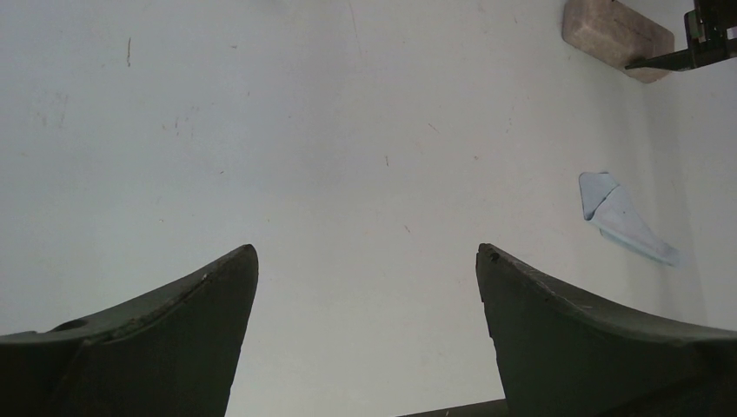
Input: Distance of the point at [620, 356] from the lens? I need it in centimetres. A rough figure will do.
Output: 6 centimeters
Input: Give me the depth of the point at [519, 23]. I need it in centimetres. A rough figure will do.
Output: 46 centimeters
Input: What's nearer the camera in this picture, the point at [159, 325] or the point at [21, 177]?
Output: the point at [159, 325]
